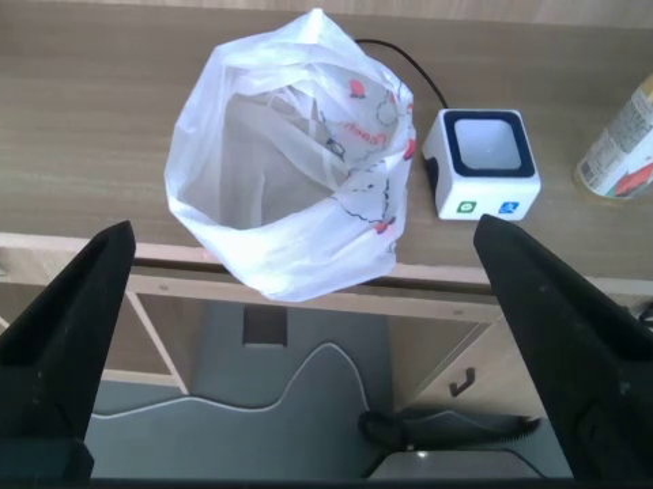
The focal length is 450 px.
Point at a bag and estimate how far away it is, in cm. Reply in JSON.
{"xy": [290, 158], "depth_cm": 53.1}
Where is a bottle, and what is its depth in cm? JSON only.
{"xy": [649, 135], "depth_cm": 43.3}
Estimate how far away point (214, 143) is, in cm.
46.7
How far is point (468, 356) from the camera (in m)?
0.718
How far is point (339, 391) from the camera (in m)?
1.080
